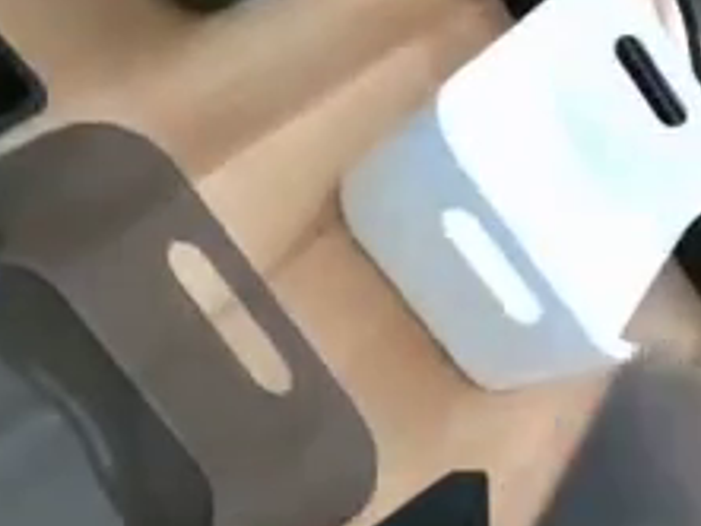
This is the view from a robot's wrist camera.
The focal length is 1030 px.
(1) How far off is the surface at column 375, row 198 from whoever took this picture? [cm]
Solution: 42.4 centimetres.
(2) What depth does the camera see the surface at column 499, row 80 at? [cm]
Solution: About 41.9 centimetres.
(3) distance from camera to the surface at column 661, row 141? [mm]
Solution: I'd estimate 515 millimetres.
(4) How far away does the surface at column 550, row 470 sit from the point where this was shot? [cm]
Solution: The surface at column 550, row 470 sits about 46.2 centimetres away.
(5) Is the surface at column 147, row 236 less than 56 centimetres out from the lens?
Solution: yep
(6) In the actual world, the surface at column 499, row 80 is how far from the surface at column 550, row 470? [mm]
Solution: I'd say 178 millimetres.
